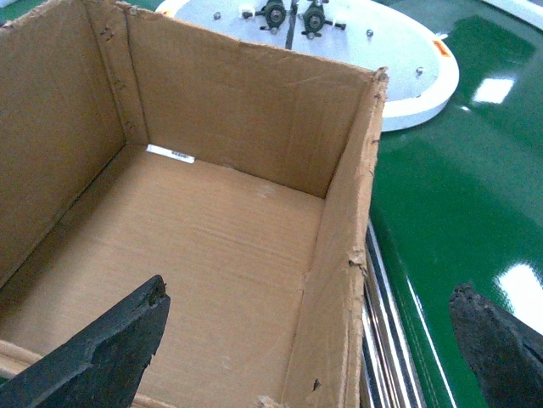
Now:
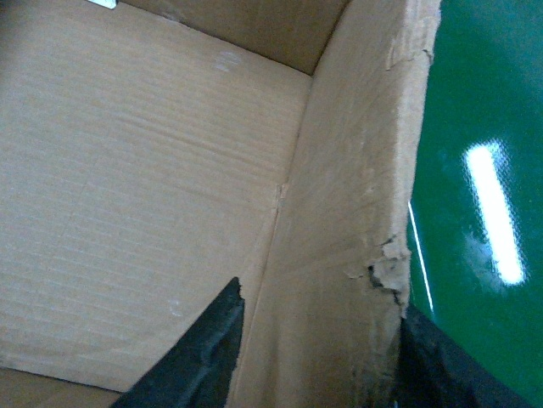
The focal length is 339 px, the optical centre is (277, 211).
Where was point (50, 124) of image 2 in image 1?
[148, 232]
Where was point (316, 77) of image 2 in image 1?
[327, 199]
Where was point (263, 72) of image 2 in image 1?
[290, 197]
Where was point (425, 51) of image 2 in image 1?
[370, 171]
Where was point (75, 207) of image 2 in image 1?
hidden
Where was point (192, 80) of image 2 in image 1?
[241, 203]
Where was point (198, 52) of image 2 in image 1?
[245, 186]
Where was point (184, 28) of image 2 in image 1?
[237, 172]
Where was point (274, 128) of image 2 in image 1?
[299, 234]
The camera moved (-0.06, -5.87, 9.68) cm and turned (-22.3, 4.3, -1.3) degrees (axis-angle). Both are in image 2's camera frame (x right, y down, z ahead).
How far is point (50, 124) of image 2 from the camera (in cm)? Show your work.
Match in image 1: (148, 232)
Lens distortion: small
With the camera's turn undone = (148, 232) rotated by (22.3, -4.3, 1.3) degrees = (110, 91)
Parallax in x = 110 - 50 = 60 px
Pixels from centre = 110 - 277 = -167 px
Depth = (focal length · move right - pixels from centre · move ahead) / parallax = (339 · (-0.06) - (-167) · 9.68) / 60 = (-20.34 - (-1616.56)) / 60 = 1596.22 / 60 = 26.6 cm
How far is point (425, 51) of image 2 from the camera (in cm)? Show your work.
Match in image 1: (370, 171)
Lens distortion: small
With the camera's turn undone = (370, 171) rotated by (22.3, -4.3, 1.3) degrees = (356, 27)
Parallax in x = 356 - 425 = -69 px
Pixels from centre = 356 - 277 = 79 px
Depth = (focal length · move right - pixels from centre · move ahead) / parallax = (339 · (-0.06) - 79 · 9.68) / (-69) = (-20.34 - 764.72) / (-69) = -785.06 / (-69) = 11.4 cm
